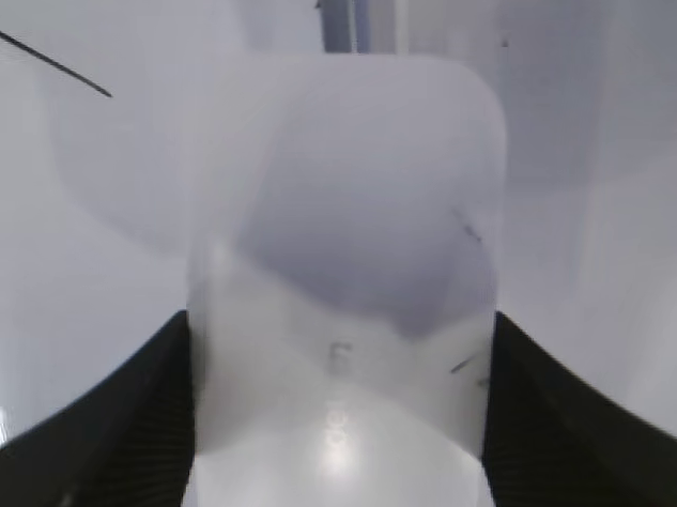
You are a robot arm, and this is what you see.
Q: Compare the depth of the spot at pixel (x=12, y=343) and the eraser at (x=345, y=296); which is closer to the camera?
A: the eraser at (x=345, y=296)
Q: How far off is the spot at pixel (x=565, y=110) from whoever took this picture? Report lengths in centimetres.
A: roughly 21.7 centimetres
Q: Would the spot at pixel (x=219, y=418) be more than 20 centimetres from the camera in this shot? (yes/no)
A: no
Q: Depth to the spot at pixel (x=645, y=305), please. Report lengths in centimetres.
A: roughly 25.3 centimetres
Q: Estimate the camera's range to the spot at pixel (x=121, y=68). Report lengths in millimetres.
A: roughly 187 millimetres
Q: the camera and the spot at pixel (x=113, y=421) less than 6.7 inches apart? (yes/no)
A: yes
